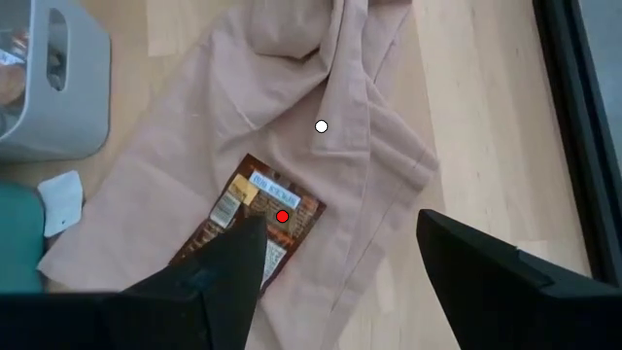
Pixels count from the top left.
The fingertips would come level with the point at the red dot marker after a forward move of five inches.
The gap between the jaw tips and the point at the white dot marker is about six inches.
